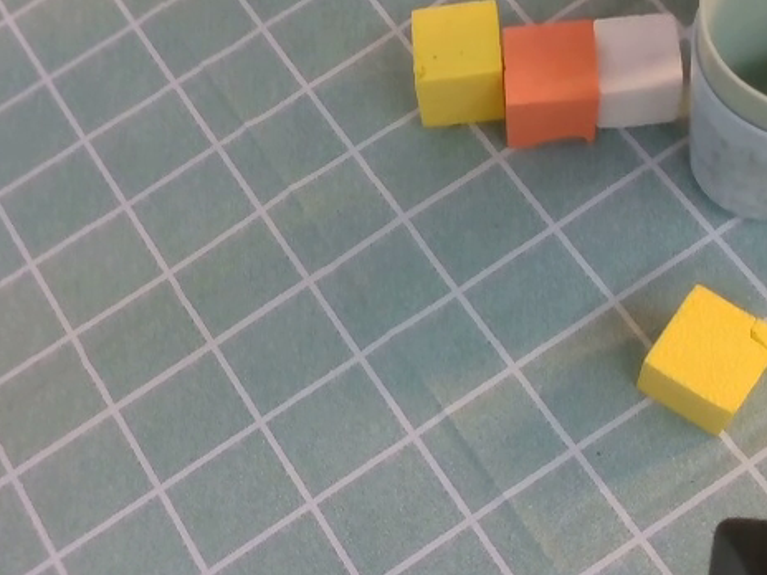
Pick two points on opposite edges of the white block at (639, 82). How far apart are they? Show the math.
Actual size ~ 4.2 cm
Opposite edges: (636, 17), (642, 124)
Size in the image = sqrt((642 - 636)**2 + (124 - 17)**2) = 107 px
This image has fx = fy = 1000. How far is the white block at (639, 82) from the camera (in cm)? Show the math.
Distance = focal length * actual size / size in the image = 1000 * 4.2 / 107 = 39.3 cm
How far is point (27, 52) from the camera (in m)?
0.489
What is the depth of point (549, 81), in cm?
39.0
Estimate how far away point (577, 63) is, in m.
0.391
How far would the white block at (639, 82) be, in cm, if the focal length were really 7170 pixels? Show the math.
Distance = focal length * actual size / size in the image = 7170 * 4.2 / 107 = 281.4 cm
